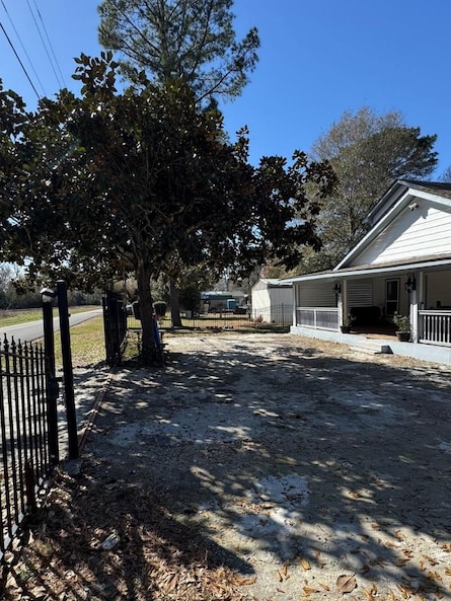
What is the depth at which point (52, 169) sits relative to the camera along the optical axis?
8.07 meters

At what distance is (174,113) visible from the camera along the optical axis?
821 cm

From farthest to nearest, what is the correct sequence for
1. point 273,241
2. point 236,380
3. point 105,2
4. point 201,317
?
point 201,317 → point 105,2 → point 273,241 → point 236,380

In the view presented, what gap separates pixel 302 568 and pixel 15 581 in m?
1.88

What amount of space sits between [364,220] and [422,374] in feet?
58.1

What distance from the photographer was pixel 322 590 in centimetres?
233

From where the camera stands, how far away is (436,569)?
8.23 ft

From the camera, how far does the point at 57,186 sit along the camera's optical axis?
7997mm

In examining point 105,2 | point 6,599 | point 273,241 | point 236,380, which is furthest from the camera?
point 105,2

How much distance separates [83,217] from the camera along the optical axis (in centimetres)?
806

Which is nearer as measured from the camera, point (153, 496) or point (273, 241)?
point (153, 496)

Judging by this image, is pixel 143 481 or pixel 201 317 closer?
pixel 143 481

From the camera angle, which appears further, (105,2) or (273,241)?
(105,2)

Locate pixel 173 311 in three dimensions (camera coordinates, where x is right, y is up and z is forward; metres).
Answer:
(-3.32, -0.78, 25.59)

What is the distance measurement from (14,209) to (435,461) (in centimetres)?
840

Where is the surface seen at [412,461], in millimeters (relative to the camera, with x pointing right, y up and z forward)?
(2039, -1757, 4195)

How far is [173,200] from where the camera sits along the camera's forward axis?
895 cm

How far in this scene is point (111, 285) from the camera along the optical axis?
14286mm

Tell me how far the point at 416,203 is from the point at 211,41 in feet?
35.1

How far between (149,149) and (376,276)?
10.5 metres

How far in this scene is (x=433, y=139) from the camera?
26010mm

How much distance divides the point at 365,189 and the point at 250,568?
1034 inches

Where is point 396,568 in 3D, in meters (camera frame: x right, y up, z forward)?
(1.14, -1.79, 2.52)
